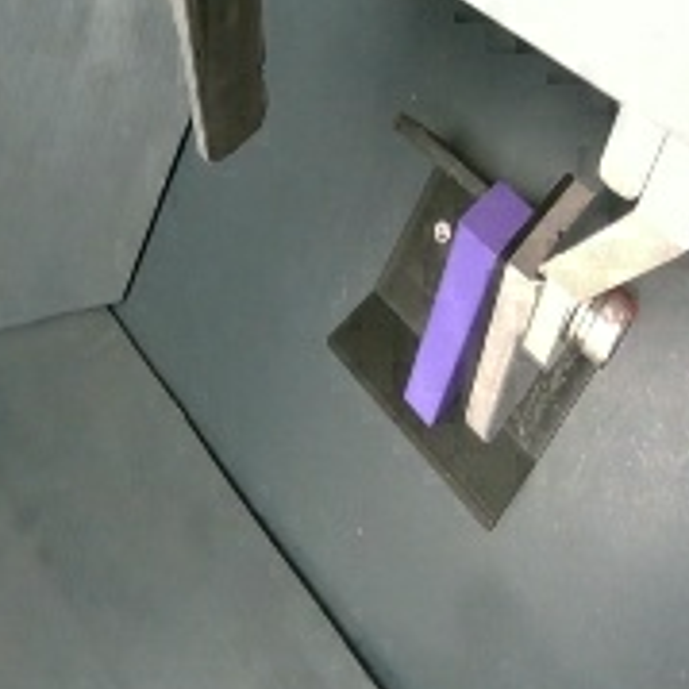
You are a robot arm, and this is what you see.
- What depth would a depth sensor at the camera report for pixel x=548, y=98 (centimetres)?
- 32.3 centimeters
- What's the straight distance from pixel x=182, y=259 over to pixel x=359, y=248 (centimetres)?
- 14.6 centimeters
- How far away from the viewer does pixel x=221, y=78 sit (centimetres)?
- 15.2 centimeters
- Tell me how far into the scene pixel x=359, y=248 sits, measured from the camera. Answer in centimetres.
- 37.6 centimeters
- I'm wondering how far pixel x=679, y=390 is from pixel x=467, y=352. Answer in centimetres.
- 10.5 centimeters
